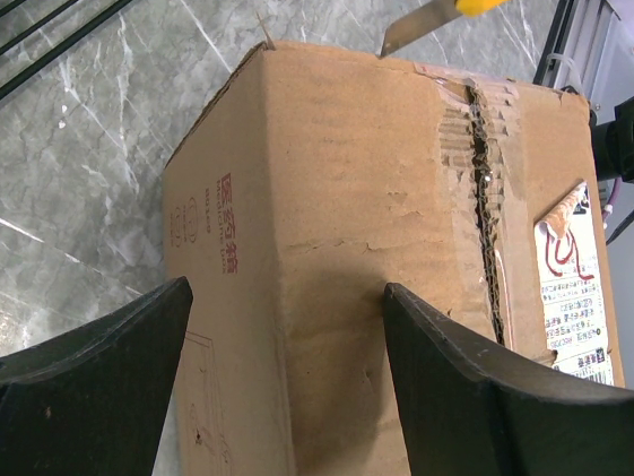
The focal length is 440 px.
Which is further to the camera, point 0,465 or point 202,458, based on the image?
point 202,458

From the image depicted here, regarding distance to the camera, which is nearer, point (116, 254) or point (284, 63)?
point (284, 63)

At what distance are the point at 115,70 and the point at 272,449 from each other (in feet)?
0.87

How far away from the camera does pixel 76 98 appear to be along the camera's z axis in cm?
27.7

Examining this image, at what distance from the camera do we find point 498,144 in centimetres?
18.8

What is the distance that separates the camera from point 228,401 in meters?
0.18

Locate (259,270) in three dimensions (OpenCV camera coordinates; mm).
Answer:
(-19, 11, 143)

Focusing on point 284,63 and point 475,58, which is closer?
point 284,63

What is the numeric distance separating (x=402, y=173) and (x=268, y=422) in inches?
3.81

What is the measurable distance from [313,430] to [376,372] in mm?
28

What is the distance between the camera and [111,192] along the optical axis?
0.28m

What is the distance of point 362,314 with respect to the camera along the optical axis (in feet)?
0.48

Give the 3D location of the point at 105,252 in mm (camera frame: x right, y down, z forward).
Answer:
(-135, 9, 277)

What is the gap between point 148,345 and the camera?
4.38 inches

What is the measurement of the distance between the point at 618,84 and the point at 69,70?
69.6 centimetres

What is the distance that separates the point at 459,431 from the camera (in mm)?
77

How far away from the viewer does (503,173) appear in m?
0.19

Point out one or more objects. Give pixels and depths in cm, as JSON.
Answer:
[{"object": "bare blade", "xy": [416, 25], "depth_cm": 15.2}]
